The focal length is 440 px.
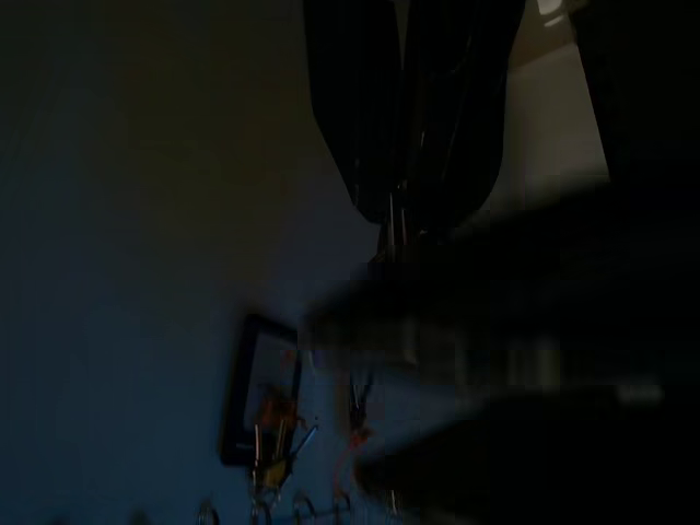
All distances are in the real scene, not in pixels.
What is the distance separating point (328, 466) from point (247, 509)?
7.9 centimetres

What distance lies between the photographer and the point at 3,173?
223 millimetres

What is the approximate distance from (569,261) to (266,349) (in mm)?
278

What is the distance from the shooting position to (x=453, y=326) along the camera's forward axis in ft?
0.248

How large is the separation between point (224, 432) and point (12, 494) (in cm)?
11.3

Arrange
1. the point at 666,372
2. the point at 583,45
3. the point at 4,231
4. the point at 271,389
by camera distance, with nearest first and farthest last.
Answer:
the point at 666,372
the point at 4,231
the point at 271,389
the point at 583,45

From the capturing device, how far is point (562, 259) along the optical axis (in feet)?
0.230

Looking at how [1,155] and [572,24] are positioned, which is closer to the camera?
[1,155]

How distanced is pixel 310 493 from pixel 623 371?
31.8 cm

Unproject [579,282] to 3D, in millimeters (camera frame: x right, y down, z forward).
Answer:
(36, 2, 70)

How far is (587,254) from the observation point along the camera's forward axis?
0.068m

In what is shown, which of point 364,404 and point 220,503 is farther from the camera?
point 364,404

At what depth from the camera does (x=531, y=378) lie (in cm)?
7.7

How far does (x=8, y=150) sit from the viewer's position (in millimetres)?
226

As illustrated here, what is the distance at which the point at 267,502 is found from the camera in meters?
0.306

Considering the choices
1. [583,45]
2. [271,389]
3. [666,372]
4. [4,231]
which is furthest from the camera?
[583,45]

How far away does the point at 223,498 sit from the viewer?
282 mm

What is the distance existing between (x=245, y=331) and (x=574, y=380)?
265mm

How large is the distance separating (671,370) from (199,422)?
0.883ft

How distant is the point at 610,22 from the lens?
2.643ft

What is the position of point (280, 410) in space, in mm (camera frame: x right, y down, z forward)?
(-54, 105, 323)

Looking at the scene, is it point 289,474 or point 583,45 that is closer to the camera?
point 289,474

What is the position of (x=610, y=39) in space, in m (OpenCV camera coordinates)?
(0.479, -0.426, 0.808)
